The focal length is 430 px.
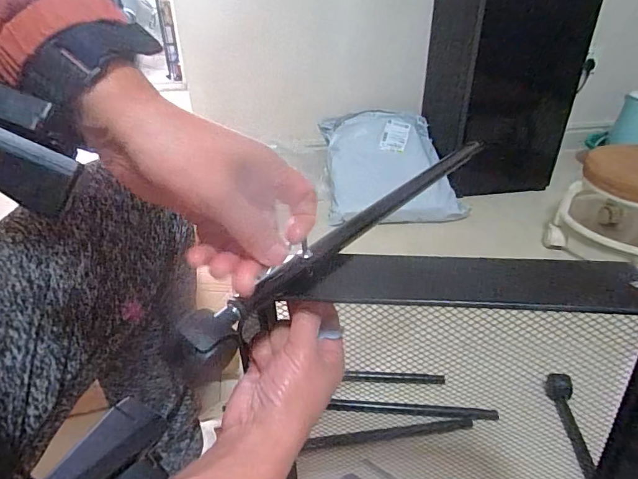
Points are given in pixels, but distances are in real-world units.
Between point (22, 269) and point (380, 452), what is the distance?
1.682 feet

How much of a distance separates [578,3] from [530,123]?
0.437 m

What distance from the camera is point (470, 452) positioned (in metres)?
0.628

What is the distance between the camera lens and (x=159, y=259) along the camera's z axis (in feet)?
1.280

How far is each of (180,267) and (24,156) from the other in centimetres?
23.3

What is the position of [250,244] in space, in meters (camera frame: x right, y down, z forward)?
(-0.038, 0.003, 0.242)

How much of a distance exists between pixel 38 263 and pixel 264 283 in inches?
7.63

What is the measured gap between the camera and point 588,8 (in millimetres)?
1283

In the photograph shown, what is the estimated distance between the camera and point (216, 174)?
22.4 cm

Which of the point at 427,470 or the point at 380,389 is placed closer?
the point at 427,470

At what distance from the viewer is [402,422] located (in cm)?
66.4

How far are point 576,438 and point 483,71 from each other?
133.8 centimetres

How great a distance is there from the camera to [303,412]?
10.23 inches

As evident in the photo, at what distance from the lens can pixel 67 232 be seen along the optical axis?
34.5 centimetres

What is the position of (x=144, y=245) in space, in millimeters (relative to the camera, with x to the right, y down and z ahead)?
(-150, 5, 374)

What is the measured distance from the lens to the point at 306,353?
0.897 feet

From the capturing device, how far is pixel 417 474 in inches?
23.62

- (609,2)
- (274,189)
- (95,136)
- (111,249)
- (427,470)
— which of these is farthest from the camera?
(609,2)

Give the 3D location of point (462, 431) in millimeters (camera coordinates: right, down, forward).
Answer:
(215, 288, 652)

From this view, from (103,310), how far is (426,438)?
50.1cm

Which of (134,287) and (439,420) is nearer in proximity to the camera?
(134,287)

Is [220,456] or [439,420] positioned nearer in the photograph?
[220,456]

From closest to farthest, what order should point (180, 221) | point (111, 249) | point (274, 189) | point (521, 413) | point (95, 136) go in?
point (95, 136) → point (274, 189) → point (111, 249) → point (180, 221) → point (521, 413)
